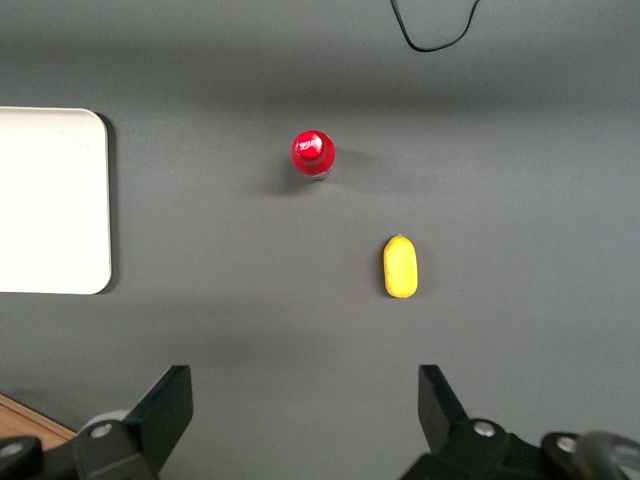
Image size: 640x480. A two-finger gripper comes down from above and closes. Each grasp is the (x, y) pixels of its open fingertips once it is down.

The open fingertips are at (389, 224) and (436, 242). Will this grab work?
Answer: No

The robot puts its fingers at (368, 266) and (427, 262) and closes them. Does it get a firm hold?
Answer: Yes

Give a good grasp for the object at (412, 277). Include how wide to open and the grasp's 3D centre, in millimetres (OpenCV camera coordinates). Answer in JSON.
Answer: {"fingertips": [[375, 267], [420, 263]], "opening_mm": 64, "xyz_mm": [105, 35, 550]}

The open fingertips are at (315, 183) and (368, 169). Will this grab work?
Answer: No

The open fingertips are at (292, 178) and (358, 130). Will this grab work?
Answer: No

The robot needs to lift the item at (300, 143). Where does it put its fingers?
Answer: [[283, 162], [337, 148]]

